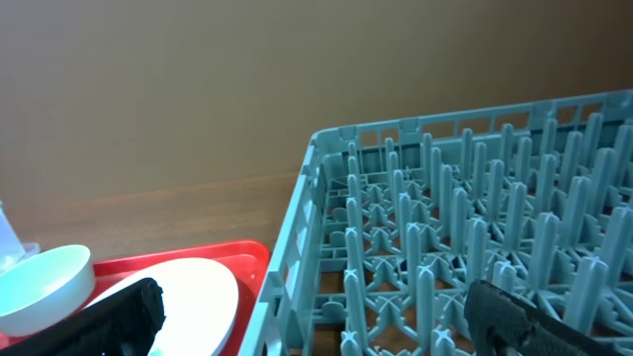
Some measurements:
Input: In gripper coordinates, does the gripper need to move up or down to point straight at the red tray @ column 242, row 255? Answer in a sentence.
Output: In gripper coordinates, pointing straight at the red tray @ column 242, row 255 requires the gripper to move down.
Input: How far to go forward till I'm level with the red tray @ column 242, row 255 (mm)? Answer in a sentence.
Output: The remaining forward travel before the fingers are even with the red tray @ column 242, row 255 is 268 millimetres.
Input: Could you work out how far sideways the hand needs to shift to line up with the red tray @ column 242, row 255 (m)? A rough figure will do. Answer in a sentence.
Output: The arm's lateral step to align the jaws with the red tray @ column 242, row 255 is 0.09 metres to the left.
